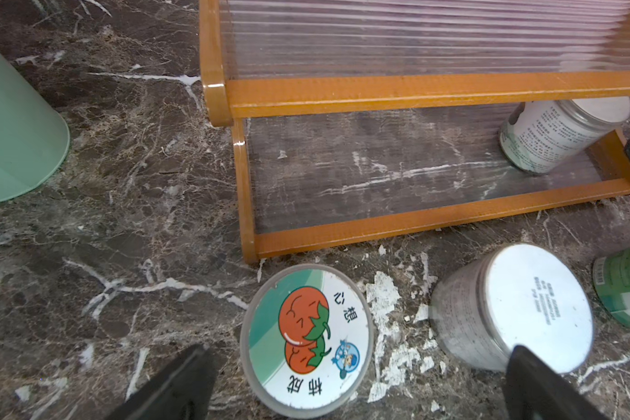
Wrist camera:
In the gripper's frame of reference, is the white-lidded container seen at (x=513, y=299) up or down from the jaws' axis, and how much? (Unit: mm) 73 mm down
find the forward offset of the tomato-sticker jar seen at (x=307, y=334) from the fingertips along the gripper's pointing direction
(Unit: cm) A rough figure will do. 7 cm
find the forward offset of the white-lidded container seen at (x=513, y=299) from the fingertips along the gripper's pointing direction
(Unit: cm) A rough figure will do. 10 cm
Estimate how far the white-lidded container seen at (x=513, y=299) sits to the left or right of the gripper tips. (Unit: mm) 110 mm to the right
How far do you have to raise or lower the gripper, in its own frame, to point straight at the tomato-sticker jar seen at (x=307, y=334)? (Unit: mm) 74 mm down
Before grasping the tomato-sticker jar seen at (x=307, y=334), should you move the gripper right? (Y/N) N
